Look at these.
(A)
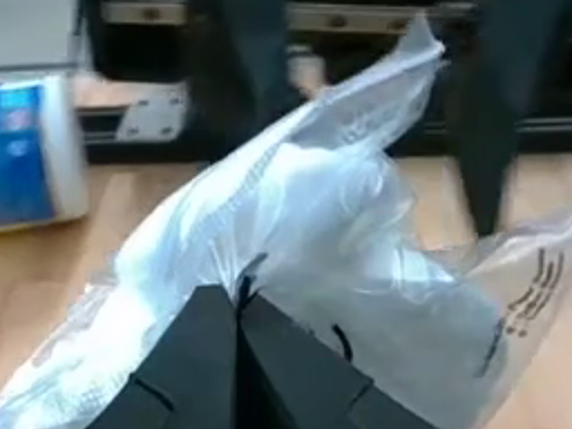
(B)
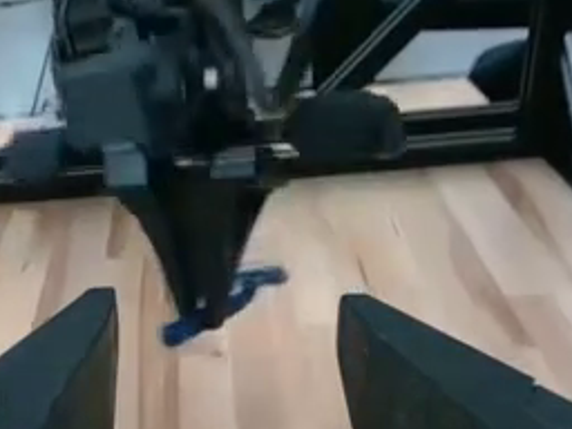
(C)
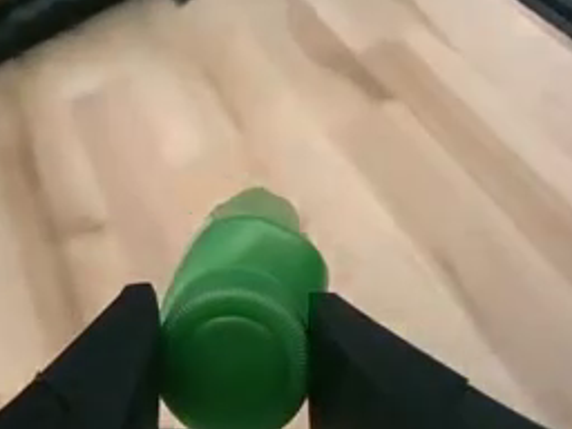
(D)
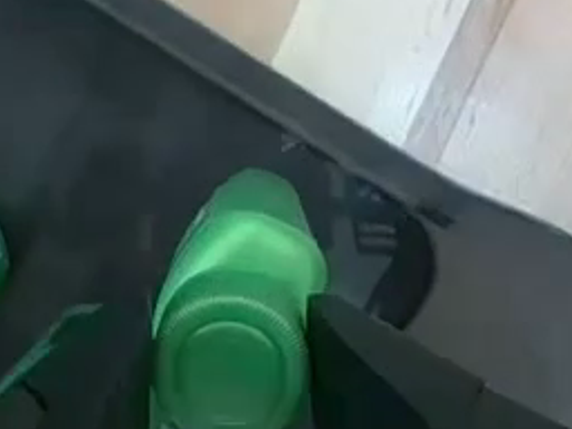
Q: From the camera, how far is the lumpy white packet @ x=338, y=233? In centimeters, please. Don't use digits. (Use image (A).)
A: eleven centimetres
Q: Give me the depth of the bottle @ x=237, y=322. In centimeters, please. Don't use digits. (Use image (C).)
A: ten centimetres
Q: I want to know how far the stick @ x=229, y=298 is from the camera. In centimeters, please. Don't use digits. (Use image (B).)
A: thirty-five centimetres
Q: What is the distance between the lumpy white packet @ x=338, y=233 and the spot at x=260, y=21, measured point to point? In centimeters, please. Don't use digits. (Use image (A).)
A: eleven centimetres
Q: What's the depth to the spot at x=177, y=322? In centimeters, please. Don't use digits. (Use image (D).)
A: ten centimetres
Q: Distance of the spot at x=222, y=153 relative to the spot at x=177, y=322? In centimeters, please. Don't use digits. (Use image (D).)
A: twelve centimetres
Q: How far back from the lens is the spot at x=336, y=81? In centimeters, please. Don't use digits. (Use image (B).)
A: fifty-nine centimetres
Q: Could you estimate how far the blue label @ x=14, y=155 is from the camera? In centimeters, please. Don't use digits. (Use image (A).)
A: forty-six centimetres
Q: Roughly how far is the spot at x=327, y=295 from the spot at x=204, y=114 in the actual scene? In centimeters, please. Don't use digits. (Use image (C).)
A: thirty-six centimetres
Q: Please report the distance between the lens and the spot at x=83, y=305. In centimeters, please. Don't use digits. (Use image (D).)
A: twenty-one centimetres
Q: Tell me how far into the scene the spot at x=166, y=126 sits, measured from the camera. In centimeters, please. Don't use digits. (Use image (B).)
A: twenty-eight centimetres
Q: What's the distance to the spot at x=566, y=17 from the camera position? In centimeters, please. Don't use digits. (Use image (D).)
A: twenty-two centimetres
